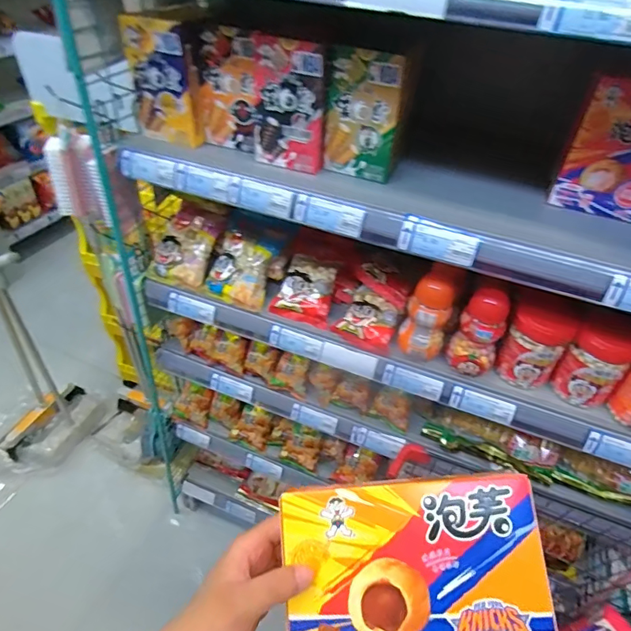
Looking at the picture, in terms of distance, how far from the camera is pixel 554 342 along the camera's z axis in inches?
25.60

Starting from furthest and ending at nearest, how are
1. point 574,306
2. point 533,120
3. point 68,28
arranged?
point 533,120, point 574,306, point 68,28

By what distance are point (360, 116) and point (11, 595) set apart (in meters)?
1.842

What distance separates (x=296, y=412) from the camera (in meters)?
0.916

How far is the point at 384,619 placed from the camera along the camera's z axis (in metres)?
0.280

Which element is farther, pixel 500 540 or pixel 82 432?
pixel 82 432

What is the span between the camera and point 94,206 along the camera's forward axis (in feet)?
2.577

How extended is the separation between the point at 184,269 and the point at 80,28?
0.386m

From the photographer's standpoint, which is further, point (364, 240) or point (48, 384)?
point (48, 384)

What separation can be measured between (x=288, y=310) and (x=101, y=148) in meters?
0.380

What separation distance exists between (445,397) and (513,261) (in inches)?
10.13

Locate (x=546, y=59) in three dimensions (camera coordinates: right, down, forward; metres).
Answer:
(0.433, -0.480, 0.861)

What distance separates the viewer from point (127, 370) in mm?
1762

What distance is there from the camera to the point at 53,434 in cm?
160.0

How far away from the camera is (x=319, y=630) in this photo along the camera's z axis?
281mm

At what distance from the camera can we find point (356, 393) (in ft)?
2.916

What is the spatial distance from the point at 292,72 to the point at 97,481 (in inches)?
61.07

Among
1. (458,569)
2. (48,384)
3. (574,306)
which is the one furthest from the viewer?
(48,384)

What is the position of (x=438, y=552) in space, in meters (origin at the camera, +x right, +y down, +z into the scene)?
(0.077, 0.148, 0.287)

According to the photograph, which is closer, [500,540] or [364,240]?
[500,540]

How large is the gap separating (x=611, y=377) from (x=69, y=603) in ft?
6.020

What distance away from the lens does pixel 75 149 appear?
737 mm

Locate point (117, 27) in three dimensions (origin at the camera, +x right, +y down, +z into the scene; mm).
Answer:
(-276, -401, 639)
